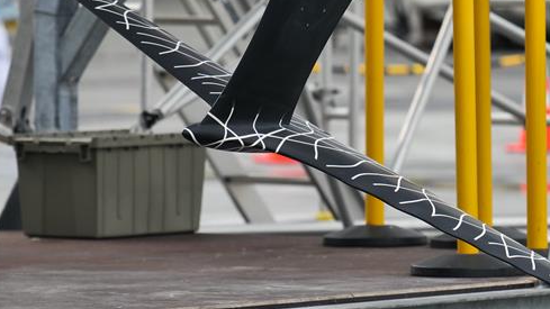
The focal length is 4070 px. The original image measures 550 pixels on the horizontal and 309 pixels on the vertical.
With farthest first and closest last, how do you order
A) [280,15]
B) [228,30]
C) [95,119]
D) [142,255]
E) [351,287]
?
[95,119] > [228,30] > [142,255] > [351,287] > [280,15]

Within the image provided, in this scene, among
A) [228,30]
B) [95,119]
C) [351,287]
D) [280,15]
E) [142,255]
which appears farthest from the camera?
[95,119]

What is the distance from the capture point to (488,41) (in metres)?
13.1

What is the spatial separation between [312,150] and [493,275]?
7.58ft

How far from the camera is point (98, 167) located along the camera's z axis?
54.6 ft

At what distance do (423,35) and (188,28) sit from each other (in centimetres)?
4138

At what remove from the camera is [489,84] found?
13320 millimetres

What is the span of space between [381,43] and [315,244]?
1.00 metres

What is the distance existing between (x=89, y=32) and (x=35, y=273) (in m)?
3.29

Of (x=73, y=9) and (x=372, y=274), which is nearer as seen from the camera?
(x=372, y=274)

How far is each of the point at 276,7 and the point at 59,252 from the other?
5509 mm

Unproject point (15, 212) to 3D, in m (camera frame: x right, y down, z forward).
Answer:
(-1.17, 0.26, 18.33)

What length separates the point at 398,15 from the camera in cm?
6798

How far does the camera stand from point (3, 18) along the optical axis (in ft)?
262

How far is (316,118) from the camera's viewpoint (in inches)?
733

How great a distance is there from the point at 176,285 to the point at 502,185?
1610cm

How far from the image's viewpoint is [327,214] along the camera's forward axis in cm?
2280

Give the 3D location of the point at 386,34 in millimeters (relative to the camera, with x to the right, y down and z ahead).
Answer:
(515, -557, 18854)

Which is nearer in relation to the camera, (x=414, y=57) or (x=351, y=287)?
(x=351, y=287)

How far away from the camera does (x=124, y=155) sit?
663 inches

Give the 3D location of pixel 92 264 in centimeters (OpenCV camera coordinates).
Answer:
(-65, 39, 1460)

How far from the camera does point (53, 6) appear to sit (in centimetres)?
1715
